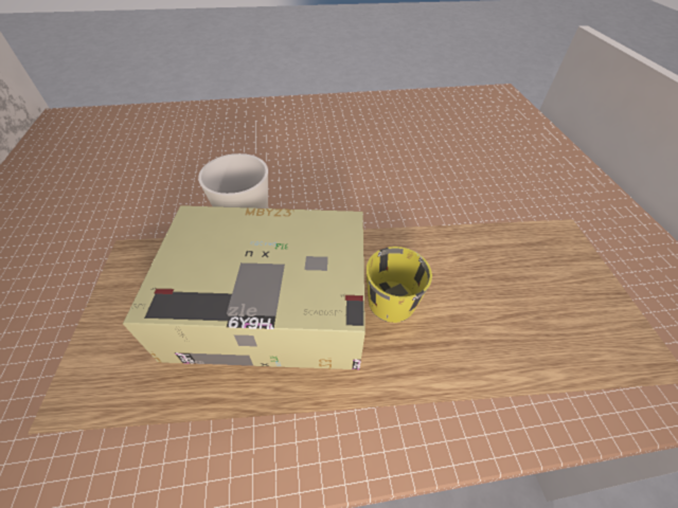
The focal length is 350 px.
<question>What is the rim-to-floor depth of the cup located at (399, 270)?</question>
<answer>2.0 inches</answer>
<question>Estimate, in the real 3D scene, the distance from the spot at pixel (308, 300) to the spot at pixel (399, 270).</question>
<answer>5.2 inches</answer>
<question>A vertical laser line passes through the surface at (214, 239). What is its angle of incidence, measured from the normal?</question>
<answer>0 deg</answer>
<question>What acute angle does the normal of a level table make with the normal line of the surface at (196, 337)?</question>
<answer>90 deg</answer>
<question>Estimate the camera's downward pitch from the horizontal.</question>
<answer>49 deg</answer>
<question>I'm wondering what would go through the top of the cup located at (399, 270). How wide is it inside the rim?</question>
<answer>2.4 inches</answer>
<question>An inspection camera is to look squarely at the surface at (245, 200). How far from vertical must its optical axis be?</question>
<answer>82 deg</answer>
